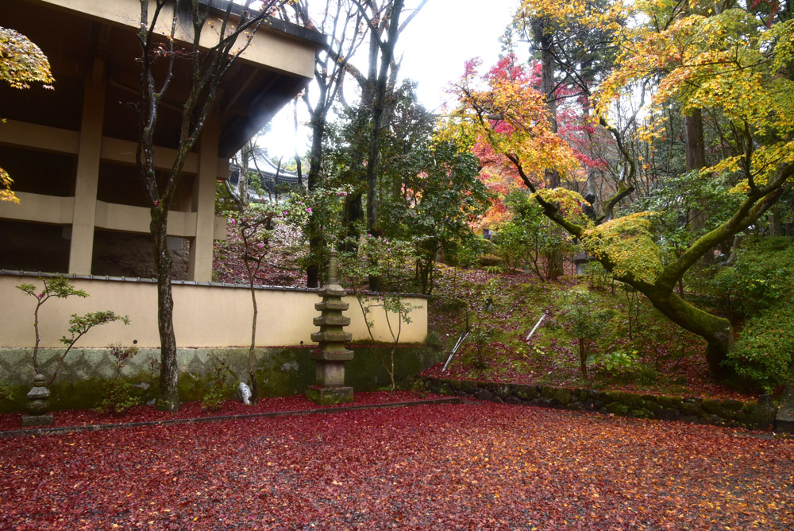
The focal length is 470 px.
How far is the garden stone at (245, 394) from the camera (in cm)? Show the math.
Edges: (242, 381), (249, 405)
True size ≈ 37.0 cm
Size in pixels = √((249 - 242)² + (405 - 381)²) = 25 px
Depth = focal length · true size / size in pixels = 470 · 37.0 / 25 = 695.6 cm
